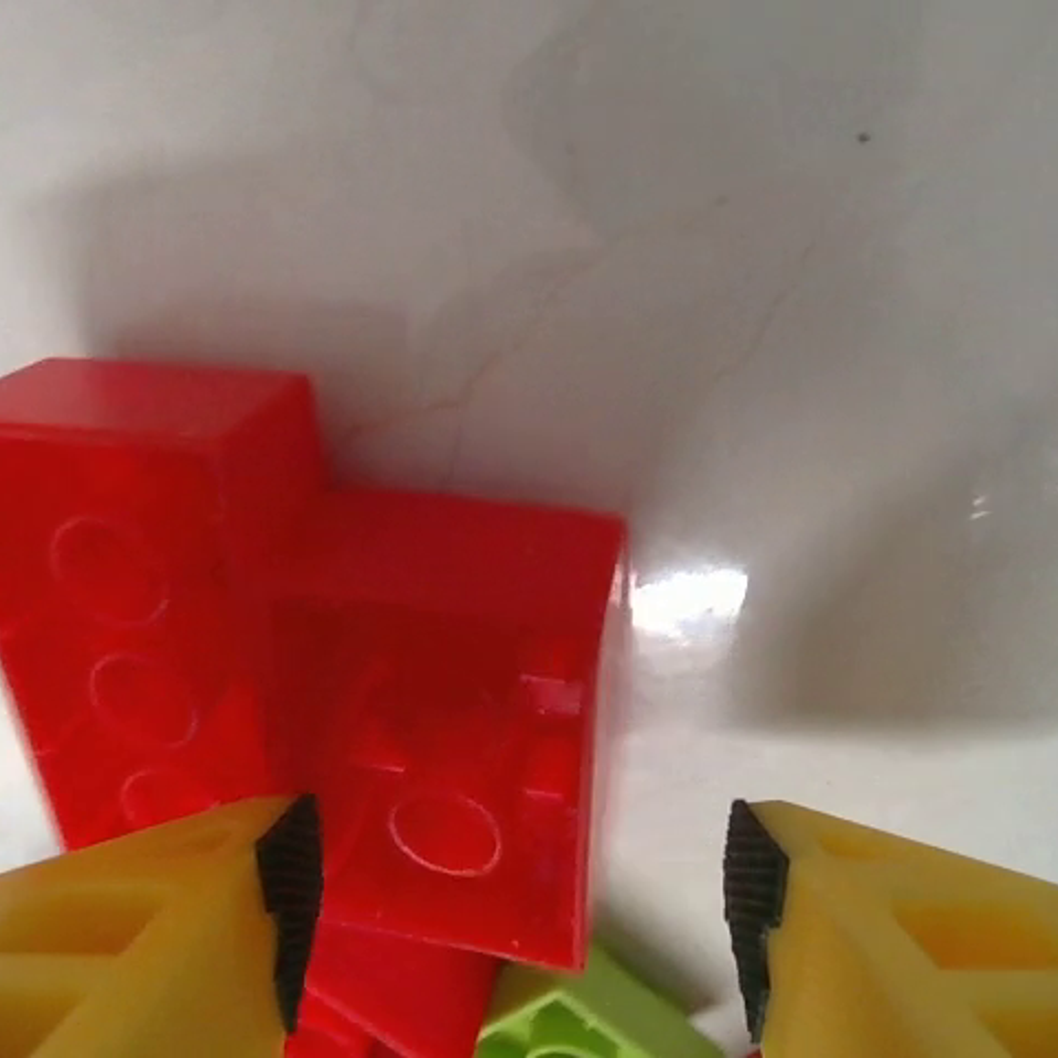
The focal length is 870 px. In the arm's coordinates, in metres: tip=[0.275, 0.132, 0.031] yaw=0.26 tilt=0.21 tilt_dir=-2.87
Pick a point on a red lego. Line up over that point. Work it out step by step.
Red lego: at (452, 728)
Spot straight below the gripper: (526, 838)
Error right in the image ~ -0.007 m
Error up in the image ~ 0.016 m
Image right, in the arm's axes = (cos(yaw), sin(yaw)) = (cos(0.26), sin(0.26)) = (0.966, 0.257)
Image up, in the arm's axes = (-sin(yaw), cos(yaw)) = (-0.257, 0.966)
Move = error right * image right + error up * image up = -0.007 * (0.966, 0.257) + 0.016 * (-0.257, 0.966) = (-0.011, 0.014) m
Target = tip + move = (0.275, 0.132) + (-0.011, 0.014) = (0.264, 0.146) m
Distance to move = sqrt((-0.011)**2 + 0.014**2) = 0.018 m
Lined up before the move (within 0.02 m)? 0.018 < 0.02, so yes
